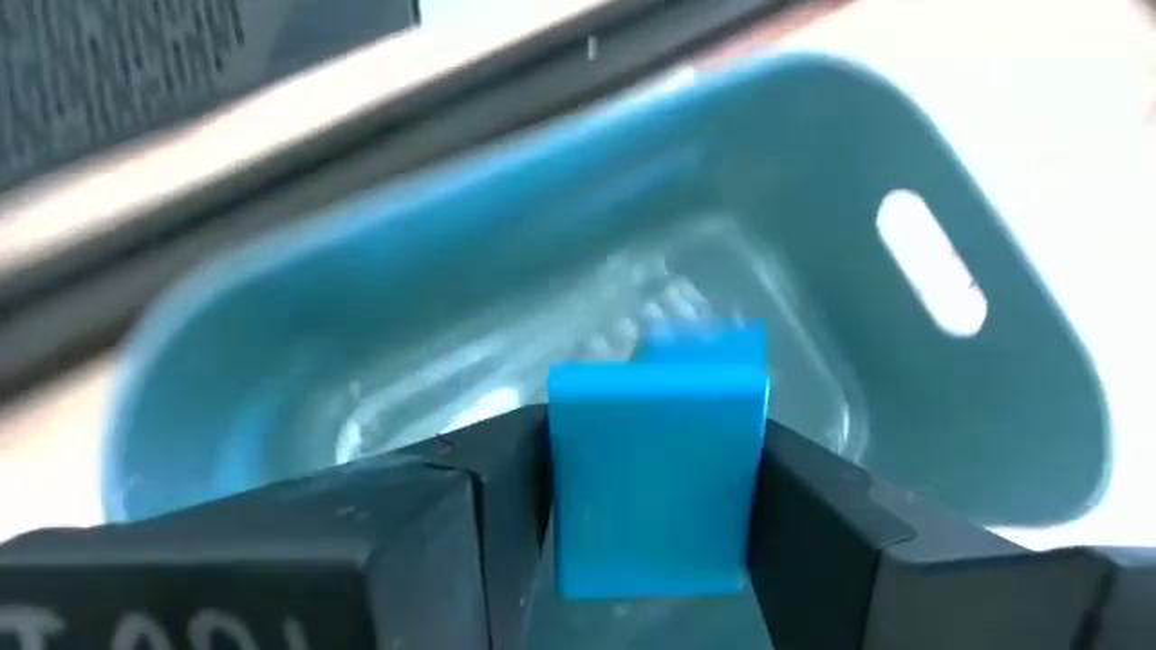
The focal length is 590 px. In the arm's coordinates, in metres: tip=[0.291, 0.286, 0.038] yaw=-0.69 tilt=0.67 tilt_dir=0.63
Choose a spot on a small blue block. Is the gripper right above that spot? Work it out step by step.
Small blue block: pixel (654, 473)
Where the gripper would land: (638, 432)
Gap right in the image ≈ -0.004 m
Gap up in the image ≈ -0.008 m
Image right, in the arm's axes = (cos(yaw), sin(yaw)) = (cos(-0.69), sin(-0.69)) = (0.771, -0.637)
Image up, in the arm's axes = (-sin(yaw), cos(yaw)) = (0.637, 0.771)
Move = gap right × image right + gap up × image up = -0.004 × (0.771, -0.637) + (-0.008) × (0.637, 0.771) = (-0.008, -0.004) m
Target = tip + move = (0.291, 0.286) + (-0.008, -0.004) = (0.283, 0.282) m
Distance to move = √((-0.008)² + (-0.004)²) = 0.009 m
Lined up (within 0.02 m)? 0.009 < 0.02, so yes
